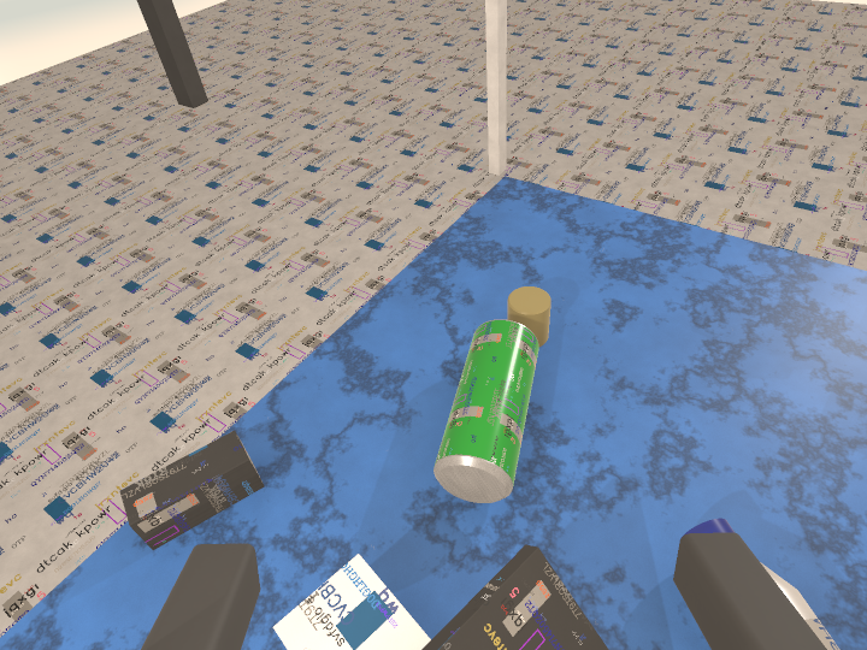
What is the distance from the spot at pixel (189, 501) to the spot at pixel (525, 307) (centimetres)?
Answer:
28.4 cm
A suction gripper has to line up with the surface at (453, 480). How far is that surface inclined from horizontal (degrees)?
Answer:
90 deg
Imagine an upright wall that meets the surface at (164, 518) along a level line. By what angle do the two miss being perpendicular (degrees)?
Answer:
90 deg
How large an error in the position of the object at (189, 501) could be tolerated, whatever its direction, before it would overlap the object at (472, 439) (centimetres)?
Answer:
12.6 cm
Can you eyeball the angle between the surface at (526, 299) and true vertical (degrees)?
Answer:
90 deg
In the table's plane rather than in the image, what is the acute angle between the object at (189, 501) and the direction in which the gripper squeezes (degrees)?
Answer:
32 deg
